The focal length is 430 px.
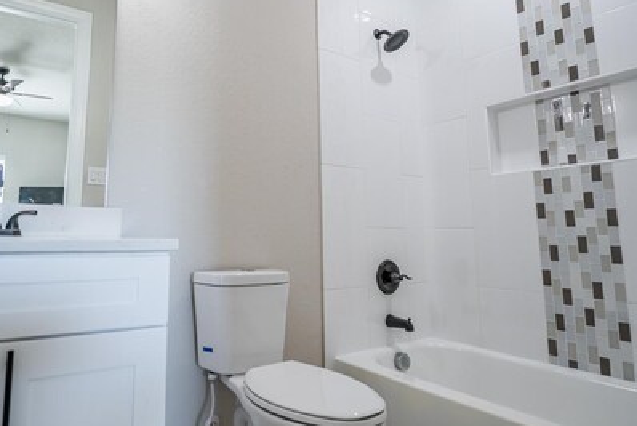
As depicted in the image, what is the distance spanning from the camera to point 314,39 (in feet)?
6.98

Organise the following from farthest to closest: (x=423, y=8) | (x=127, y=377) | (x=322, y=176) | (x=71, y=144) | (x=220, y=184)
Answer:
(x=423, y=8) → (x=322, y=176) → (x=220, y=184) → (x=71, y=144) → (x=127, y=377)

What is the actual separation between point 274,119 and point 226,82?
0.94ft

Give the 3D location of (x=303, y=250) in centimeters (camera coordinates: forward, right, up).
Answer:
(200, -9, -16)

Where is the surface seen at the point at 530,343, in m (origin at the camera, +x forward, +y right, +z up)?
(2.13, 0.89, -0.55)

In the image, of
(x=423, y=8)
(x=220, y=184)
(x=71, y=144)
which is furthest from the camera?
(x=423, y=8)

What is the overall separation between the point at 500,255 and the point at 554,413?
0.65 metres

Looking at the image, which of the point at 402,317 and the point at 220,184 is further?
the point at 402,317

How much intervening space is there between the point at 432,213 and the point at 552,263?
62 centimetres

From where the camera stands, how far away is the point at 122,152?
148cm

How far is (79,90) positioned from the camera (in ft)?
4.59

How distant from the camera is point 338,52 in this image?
87.0 inches

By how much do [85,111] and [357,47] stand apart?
1.48m

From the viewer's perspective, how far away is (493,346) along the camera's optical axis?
88.6 inches

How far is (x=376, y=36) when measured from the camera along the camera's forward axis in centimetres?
235

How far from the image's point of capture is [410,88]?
2.55 meters

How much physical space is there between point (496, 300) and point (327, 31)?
1545 mm

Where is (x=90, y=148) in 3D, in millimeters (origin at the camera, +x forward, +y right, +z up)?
(1407, -825, 233)

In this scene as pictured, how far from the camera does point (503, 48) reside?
223cm

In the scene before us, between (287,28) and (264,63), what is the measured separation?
9.8 inches

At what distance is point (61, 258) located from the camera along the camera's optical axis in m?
0.93

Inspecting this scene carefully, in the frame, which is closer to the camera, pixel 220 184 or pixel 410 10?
pixel 220 184
